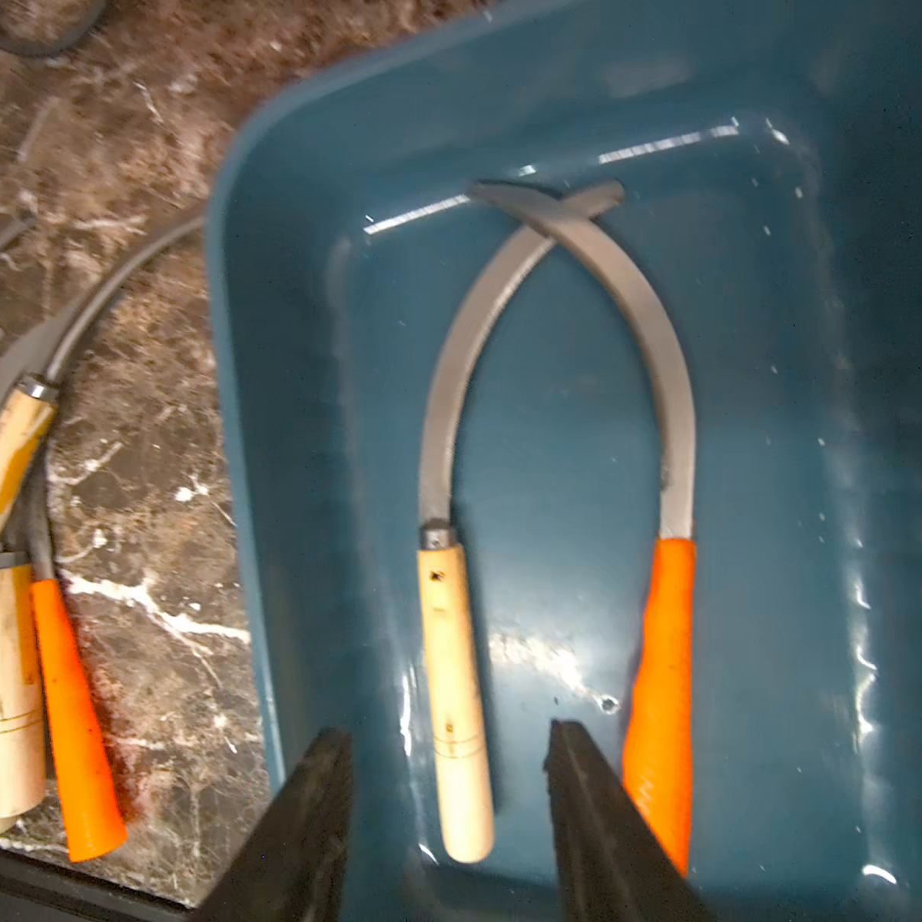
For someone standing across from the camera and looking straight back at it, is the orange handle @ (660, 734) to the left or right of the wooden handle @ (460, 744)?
Left.
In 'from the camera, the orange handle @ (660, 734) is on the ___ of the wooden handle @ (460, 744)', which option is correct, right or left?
Right.
